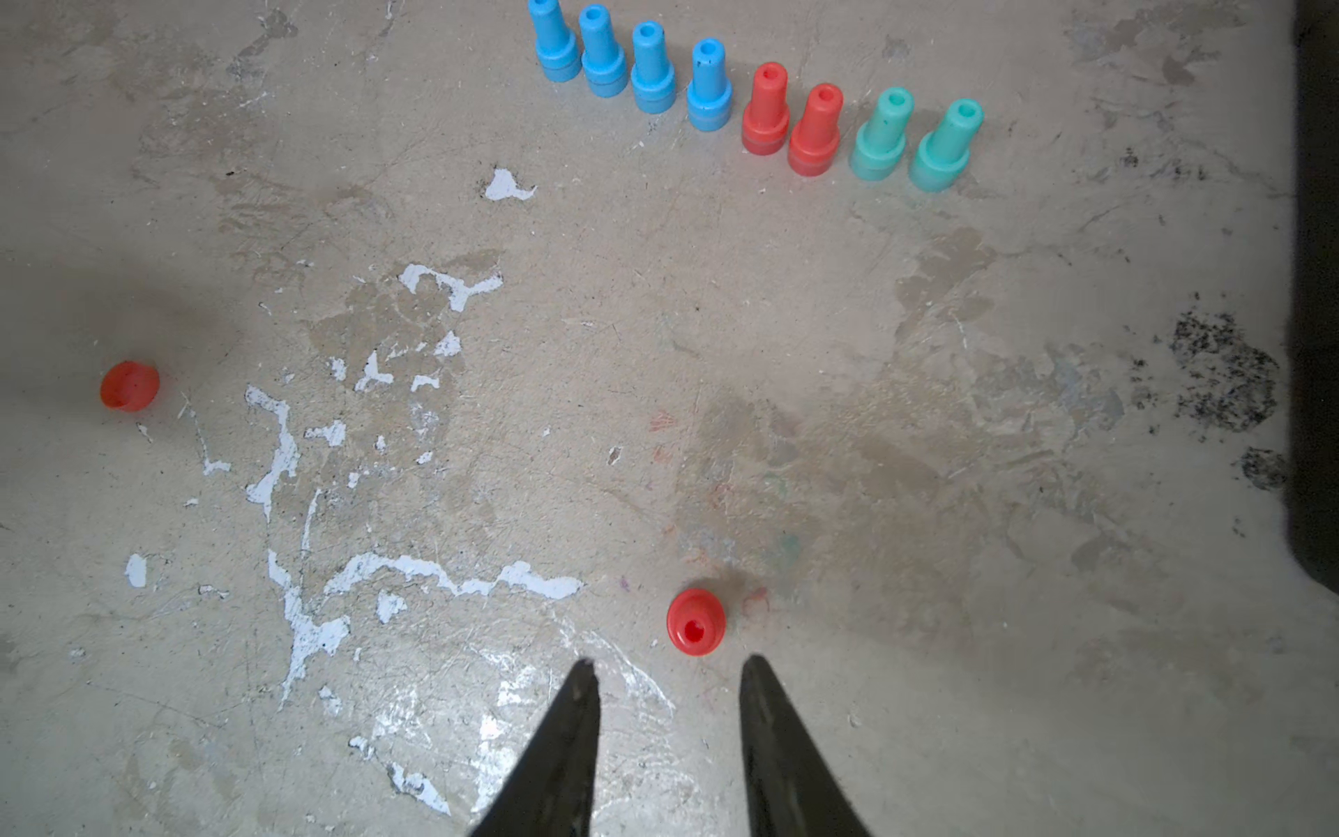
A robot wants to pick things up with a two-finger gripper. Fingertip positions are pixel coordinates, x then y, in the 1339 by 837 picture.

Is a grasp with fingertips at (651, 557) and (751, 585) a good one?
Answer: No

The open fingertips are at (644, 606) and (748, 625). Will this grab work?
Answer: Yes

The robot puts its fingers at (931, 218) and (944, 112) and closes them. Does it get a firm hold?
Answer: Yes

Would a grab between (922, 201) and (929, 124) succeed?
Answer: Yes

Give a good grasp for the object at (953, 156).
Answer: [[931, 126], [936, 201]]

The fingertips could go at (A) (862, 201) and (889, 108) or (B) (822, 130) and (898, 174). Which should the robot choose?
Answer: A

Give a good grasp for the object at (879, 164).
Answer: [[856, 191], [863, 113]]

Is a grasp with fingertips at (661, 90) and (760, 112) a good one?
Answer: No

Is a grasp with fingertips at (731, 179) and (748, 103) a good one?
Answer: No

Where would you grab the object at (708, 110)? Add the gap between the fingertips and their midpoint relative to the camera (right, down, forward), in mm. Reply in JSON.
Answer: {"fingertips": [[693, 144], [729, 68]], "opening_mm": 54, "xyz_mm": [26, -169, 274]}

